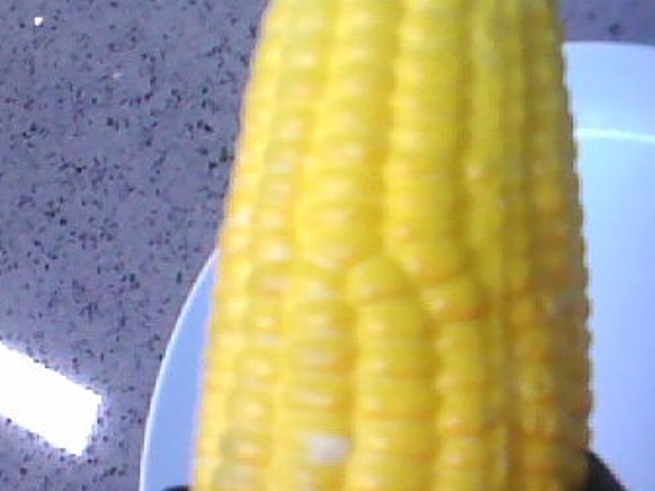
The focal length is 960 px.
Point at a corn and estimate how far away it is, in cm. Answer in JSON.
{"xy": [392, 441], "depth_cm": 9.0}
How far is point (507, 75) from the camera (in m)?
0.101
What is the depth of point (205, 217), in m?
0.274
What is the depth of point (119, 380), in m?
0.271
